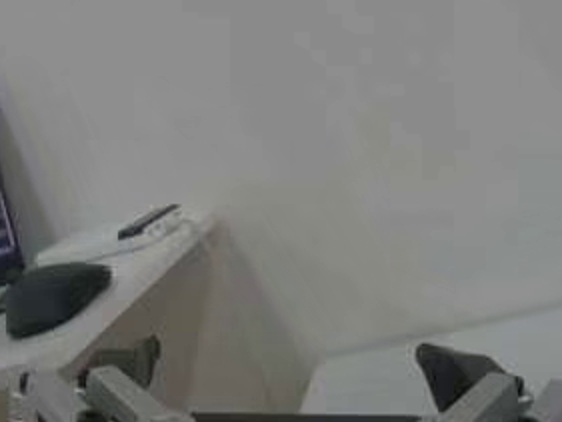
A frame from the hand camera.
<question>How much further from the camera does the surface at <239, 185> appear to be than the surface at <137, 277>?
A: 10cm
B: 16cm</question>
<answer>B: 16cm</answer>
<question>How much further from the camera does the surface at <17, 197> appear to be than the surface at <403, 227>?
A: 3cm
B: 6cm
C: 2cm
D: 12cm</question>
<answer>D: 12cm</answer>
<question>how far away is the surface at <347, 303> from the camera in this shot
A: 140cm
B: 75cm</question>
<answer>B: 75cm</answer>
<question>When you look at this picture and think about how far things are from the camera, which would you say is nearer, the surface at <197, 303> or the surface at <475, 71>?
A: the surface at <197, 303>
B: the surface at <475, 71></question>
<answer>B: the surface at <475, 71></answer>
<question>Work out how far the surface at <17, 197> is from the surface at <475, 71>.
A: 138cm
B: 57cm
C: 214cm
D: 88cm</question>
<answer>B: 57cm</answer>
